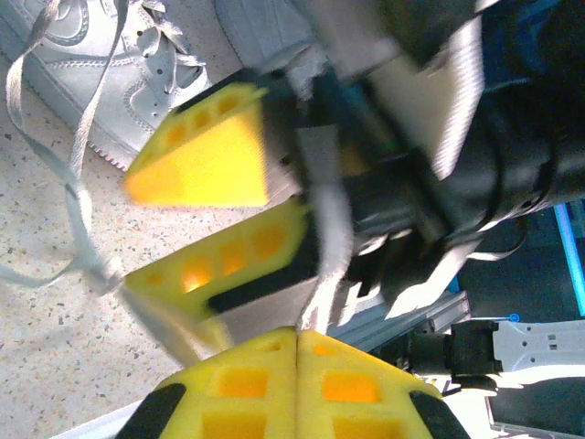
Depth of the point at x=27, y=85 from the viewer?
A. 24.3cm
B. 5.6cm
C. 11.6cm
A
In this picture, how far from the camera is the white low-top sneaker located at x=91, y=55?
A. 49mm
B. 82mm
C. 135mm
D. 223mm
D
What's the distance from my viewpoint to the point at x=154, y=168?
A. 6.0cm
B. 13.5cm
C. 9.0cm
B
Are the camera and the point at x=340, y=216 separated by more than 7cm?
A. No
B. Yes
B
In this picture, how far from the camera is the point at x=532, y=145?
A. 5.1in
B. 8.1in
A
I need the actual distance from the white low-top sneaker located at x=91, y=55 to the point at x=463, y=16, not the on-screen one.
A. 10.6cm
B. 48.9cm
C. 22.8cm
C
